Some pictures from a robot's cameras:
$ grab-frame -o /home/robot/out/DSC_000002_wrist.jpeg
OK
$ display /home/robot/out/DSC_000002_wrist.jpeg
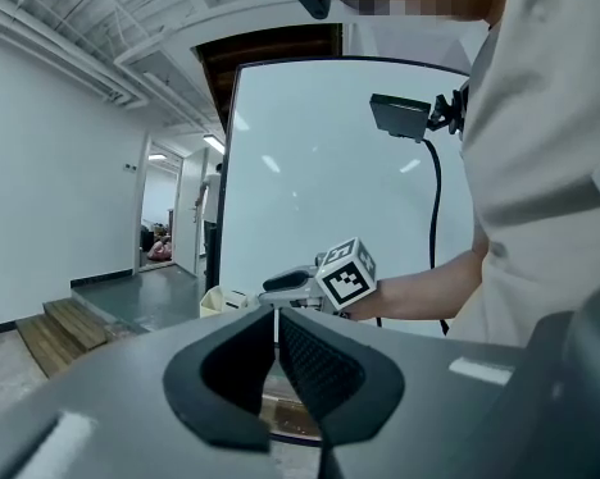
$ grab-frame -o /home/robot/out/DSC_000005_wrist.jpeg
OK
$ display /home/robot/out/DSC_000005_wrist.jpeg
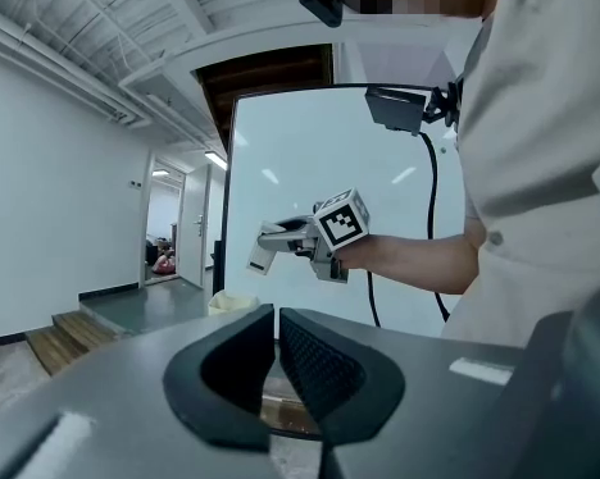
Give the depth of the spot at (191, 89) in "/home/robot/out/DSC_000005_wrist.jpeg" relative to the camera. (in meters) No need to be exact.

1.42

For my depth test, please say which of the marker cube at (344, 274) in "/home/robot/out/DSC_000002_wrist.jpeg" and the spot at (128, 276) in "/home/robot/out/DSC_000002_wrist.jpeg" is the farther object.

spot at (128, 276) in "/home/robot/out/DSC_000002_wrist.jpeg"

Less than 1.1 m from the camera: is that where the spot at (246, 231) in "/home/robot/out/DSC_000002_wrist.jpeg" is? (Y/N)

Y

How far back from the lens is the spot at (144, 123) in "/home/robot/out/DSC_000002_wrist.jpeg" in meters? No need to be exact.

1.89

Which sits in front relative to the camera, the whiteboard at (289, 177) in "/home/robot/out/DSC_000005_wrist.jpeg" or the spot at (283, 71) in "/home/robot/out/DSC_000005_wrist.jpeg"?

whiteboard at (289, 177) in "/home/robot/out/DSC_000005_wrist.jpeg"

